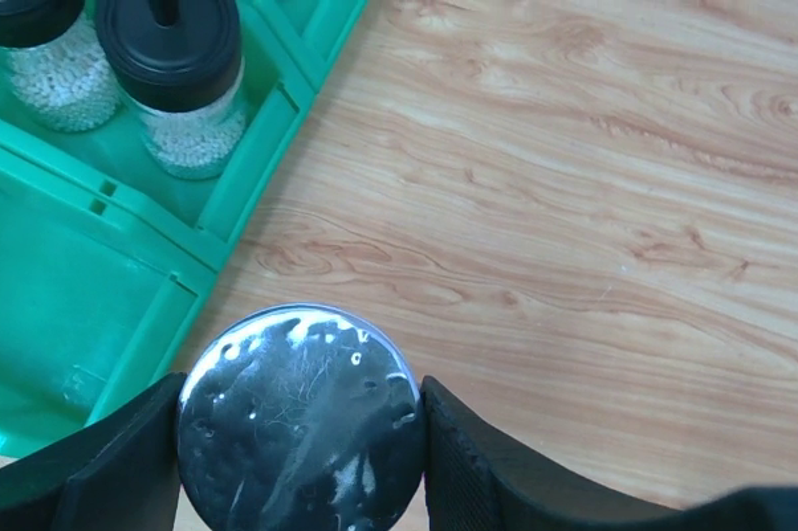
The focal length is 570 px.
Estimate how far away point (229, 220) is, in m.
0.311
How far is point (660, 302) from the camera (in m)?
0.374
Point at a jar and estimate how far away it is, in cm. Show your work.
Pixel: (171, 40)
Endpoints: (124, 93), (243, 78)
Size in the image = √((243 - 124)² + (93 - 78)²) = 120 px
True size ≈ 5.4 cm
Depth = focal length × true size / size in the image = 570 × 5.4 / 120 = 25.6 cm
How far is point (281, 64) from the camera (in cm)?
30.5
